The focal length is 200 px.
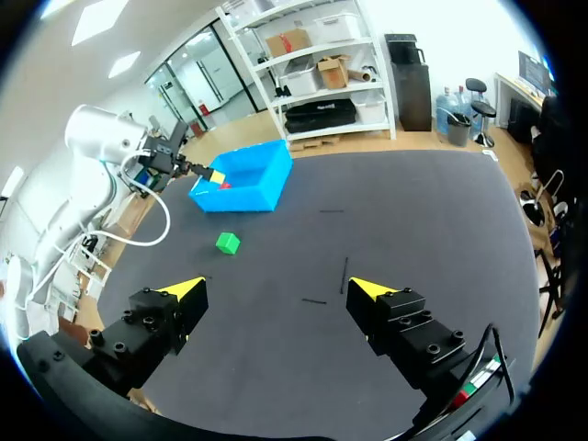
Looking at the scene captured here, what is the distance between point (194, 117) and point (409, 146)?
14.073 feet

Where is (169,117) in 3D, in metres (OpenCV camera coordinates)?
(-2.808, -2.390, 3.760)

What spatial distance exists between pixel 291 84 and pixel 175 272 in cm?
164.2

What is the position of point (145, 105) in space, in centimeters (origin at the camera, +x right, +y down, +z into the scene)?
(-347.8, -275.0, 340.5)

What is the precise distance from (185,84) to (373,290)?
188.55 inches

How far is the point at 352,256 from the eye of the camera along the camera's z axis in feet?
0.900

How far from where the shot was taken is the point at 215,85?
125.25 inches

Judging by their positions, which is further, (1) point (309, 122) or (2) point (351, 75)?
(1) point (309, 122)

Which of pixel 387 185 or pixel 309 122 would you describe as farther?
pixel 309 122

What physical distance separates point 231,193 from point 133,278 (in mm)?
432

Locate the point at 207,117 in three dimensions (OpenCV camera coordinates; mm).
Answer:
(-1720, -2186, 3760)

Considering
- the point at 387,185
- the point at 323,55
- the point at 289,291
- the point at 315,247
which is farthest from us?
the point at 323,55

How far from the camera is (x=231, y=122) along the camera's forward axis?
3644mm

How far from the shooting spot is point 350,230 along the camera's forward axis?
30.5cm

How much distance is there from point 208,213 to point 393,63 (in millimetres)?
1815

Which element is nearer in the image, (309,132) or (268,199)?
(268,199)

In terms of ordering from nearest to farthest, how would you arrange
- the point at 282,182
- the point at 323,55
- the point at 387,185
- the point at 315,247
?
the point at 315,247 → the point at 387,185 → the point at 282,182 → the point at 323,55

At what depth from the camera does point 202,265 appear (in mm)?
380

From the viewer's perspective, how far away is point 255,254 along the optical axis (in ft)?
1.144

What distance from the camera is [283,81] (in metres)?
1.725

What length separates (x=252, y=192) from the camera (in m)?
0.365

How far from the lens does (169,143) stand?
32.8cm

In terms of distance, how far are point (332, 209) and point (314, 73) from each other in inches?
60.26
